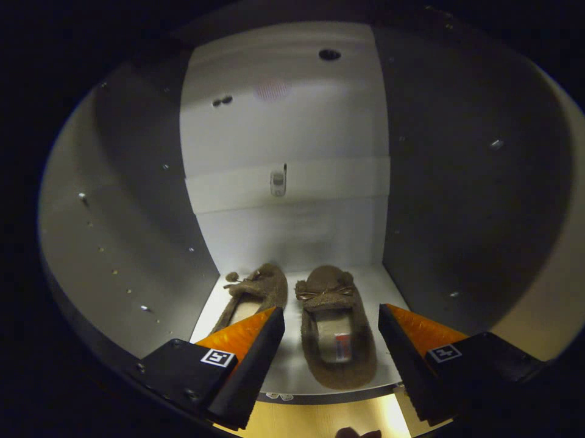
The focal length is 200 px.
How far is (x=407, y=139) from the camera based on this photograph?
0.214 metres

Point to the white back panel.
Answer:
(283,140)

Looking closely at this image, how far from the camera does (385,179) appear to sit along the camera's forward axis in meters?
0.297

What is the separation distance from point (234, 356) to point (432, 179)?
0.251 m

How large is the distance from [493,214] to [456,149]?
0.264ft

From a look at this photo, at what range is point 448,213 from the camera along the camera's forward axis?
15.9 centimetres

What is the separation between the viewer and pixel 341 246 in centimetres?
35.7

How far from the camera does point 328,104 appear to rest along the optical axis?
0.841 feet

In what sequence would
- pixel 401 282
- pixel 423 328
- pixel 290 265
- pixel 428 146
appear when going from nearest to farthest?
pixel 423 328, pixel 428 146, pixel 401 282, pixel 290 265

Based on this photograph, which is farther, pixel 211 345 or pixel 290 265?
pixel 290 265

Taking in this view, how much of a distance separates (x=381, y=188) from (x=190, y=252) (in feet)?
1.149

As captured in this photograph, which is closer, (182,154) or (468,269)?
(468,269)

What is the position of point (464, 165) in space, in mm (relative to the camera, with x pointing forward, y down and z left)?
(124, -60, -150)

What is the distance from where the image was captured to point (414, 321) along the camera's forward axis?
0.093 meters

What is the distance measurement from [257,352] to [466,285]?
0.632 ft

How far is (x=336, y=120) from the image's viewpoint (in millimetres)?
266

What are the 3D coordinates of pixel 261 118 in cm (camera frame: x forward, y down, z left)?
(27.2, -17.6, 5.5)

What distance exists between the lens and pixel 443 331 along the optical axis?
0.236ft

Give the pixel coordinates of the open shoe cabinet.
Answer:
[472, 201]
